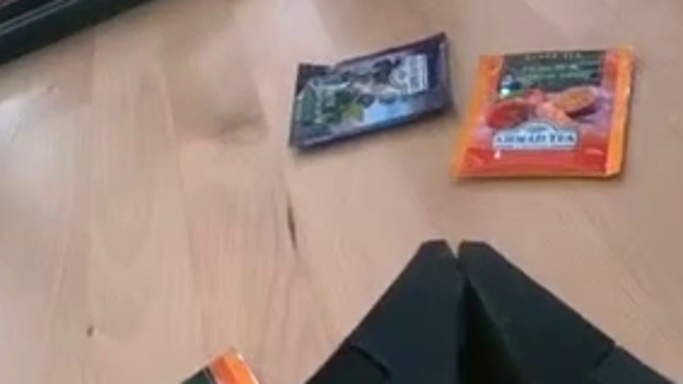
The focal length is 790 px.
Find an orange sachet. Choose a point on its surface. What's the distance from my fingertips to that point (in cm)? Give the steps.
Where the fingertips would meet: pixel (462, 292), depth ≈ 10.9 cm
Orange sachet: pixel (546, 114), depth ≈ 31.3 cm
Forward = object depth - fingertip depth = 31.3 - 10.9 = 20.4 cm
Right of the fingertips ≈ 5.3 cm
Down from the fingertips ≈ -3.6 cm
Distance = √(forward² + right² + down²) = √(20.4² + 5.3² + (-3.6)²) = 21.4 cm
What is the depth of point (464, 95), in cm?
34.7
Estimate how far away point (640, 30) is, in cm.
34.4
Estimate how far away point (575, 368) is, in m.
0.071
